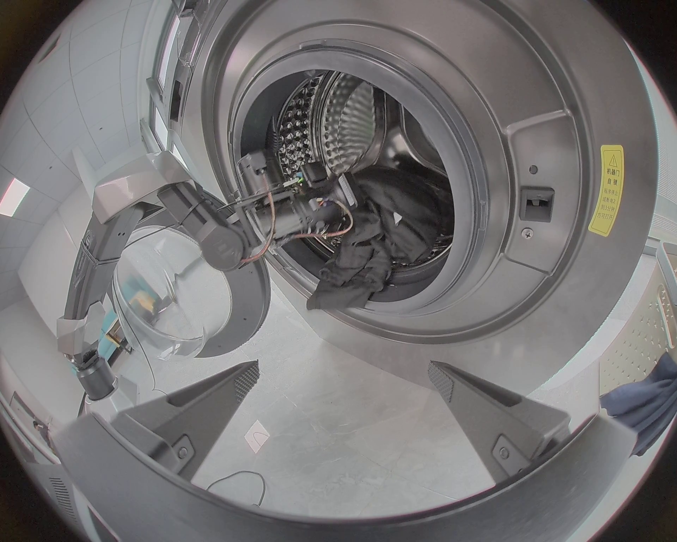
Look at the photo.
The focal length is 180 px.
Q1. From this vantage point, how far off is point <390, 290>, in centimeters?
A1. 27.1

Q2. Figure out whether point <347, 437> or point <344, 395> is nearer the camera.
A2. point <347, 437>

Q3. Given 20 centimetres, is point <276, 257> nearer the camera than that? (Y/N)
A3. N

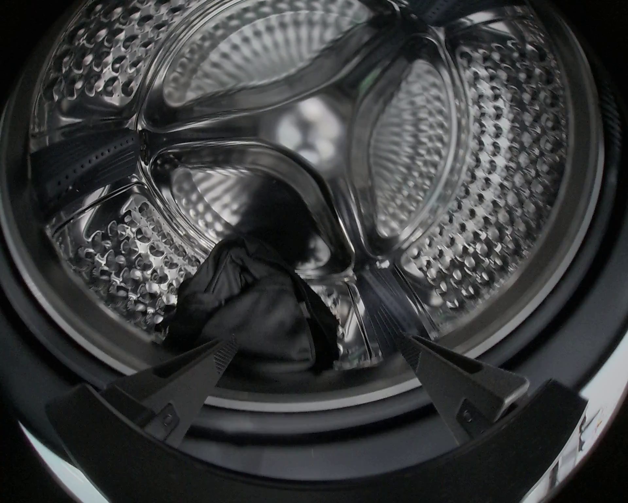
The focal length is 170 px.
Q4. From this vantage point, how far off is point <309, 144>, in centimeters?
A4. 17.5

Q5. Figure out whether point <431, 247> or point <291, 112> is nearer the camera.
A5. point <291, 112>

Q6. Given 8 centimetres, is point <337, 137> nearer the camera than that? (Y/N)
A6. N

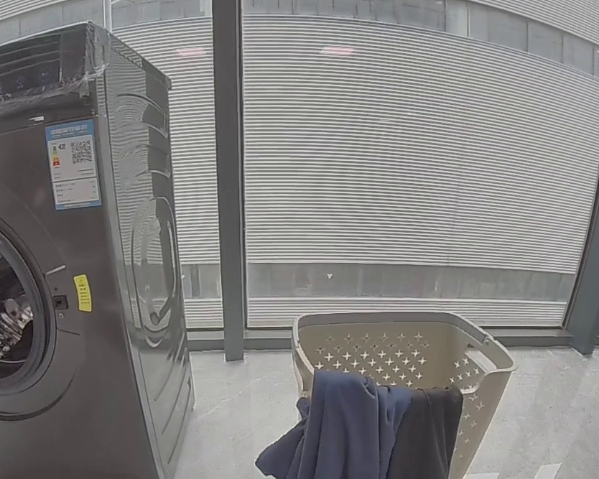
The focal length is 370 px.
Q7. From this vantage point, how far off is point <243, 316>, in centimeters?
A7. 119.8

Q8. Figure out whether point <285, 188> or point <381, 448> is nearer the camera.
A8. point <381, 448>

Q9. Given 70 centimetres, is point <447, 102> nearer the camera than that? (Y/N)
A9. N

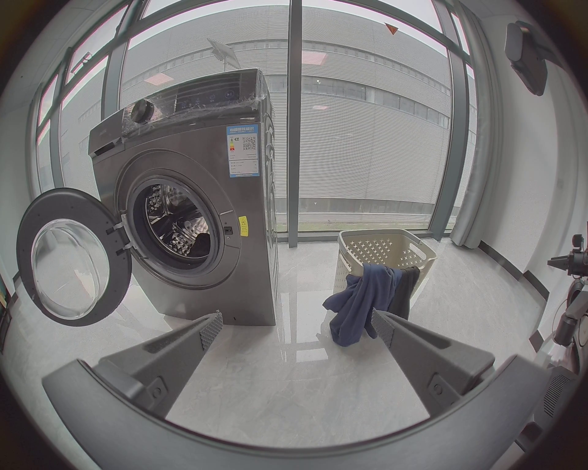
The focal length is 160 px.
Q10. From this vantage point, how far off is point <353, 202>, in centimeters?
A10. 122.8

Q11. Figure out whether point <337, 356> or point <205, 156> is nearer the camera.
A11. point <205, 156>

Q12. Given 20 centimetres, is point <207, 204> nearer the camera than that? (Y/N)
A12. N

